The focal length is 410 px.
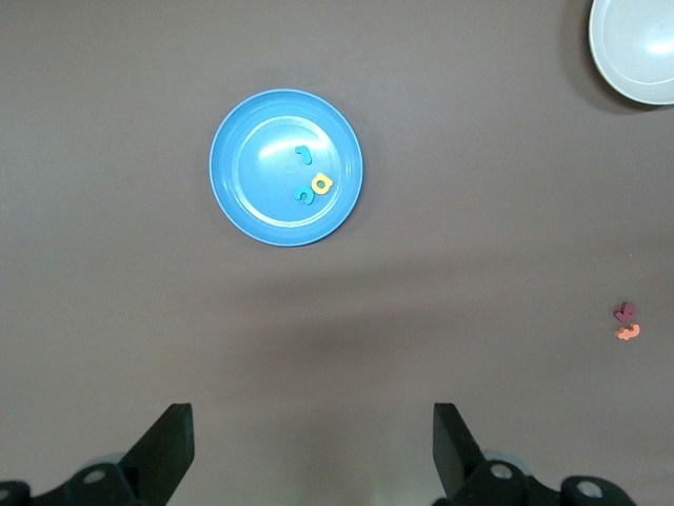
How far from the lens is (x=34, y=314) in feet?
1.93

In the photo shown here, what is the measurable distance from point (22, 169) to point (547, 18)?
71.4cm

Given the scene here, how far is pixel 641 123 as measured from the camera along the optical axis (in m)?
0.53

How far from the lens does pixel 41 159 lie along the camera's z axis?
1.792 ft

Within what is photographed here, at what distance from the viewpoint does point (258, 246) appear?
56.5 centimetres

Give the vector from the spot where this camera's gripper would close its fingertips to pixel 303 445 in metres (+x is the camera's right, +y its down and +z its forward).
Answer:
(-0.046, 0.226, 0.459)

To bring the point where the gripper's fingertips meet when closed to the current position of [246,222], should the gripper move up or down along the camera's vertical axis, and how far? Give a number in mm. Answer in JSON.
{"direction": "up", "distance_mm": 108}

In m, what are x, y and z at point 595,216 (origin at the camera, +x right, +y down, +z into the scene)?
(0.349, -0.056, 0.553)

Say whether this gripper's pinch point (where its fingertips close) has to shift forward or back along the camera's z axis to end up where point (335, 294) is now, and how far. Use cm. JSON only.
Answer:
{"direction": "forward", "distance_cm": 41.3}

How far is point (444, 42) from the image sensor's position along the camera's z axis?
513mm

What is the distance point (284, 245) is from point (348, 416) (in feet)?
0.92

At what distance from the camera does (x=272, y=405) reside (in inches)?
24.05

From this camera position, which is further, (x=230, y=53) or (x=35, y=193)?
(x=35, y=193)

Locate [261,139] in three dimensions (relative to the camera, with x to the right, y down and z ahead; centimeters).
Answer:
(-10.3, -15.4, 53.3)

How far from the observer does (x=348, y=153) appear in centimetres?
52.9

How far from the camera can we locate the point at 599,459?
2.042ft

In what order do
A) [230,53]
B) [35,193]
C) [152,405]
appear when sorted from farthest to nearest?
[152,405] > [35,193] > [230,53]

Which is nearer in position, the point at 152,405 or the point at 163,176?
the point at 163,176

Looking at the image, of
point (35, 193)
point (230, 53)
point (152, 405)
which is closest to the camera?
point (230, 53)

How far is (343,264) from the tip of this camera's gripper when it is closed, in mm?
409

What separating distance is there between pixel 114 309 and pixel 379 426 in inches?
16.82

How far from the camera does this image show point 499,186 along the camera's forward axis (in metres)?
0.55

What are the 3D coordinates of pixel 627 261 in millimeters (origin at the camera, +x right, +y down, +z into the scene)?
(400, 6, 564)

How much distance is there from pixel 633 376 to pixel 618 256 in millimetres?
186

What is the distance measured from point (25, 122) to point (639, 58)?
2.613 feet

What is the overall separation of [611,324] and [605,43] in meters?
0.37
